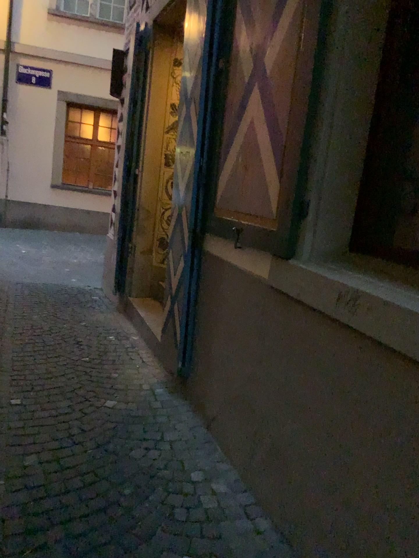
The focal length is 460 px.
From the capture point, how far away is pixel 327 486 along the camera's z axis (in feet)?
5.25

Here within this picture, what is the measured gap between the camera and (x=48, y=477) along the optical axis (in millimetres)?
2068

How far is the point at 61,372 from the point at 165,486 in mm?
1443

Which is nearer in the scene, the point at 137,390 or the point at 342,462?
the point at 342,462

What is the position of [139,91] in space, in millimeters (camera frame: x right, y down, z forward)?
(-651, -1711, 4363)

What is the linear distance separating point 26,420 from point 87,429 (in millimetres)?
349

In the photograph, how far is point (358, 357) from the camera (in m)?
1.48

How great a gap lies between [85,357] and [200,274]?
4.44 ft

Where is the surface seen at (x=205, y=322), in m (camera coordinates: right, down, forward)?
(-0.02, 0.29, 2.70)

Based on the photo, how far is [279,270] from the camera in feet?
6.35

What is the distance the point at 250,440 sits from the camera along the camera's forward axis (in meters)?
2.12

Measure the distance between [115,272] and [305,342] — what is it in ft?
10.8

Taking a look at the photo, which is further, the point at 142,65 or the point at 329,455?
the point at 142,65

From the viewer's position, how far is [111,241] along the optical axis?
15.4ft

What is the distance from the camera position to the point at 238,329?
2.29 m

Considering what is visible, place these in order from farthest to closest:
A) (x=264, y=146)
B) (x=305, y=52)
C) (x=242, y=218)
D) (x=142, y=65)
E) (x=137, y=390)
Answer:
(x=142, y=65) → (x=137, y=390) → (x=242, y=218) → (x=264, y=146) → (x=305, y=52)

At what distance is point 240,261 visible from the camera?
2.32m

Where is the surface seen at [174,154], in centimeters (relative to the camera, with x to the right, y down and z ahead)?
(-22, -76, 296)

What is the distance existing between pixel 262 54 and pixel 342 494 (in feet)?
5.99

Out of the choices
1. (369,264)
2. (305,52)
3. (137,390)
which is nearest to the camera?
(369,264)

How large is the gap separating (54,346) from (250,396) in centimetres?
212

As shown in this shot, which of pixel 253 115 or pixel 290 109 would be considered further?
pixel 253 115

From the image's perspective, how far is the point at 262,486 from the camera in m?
1.99
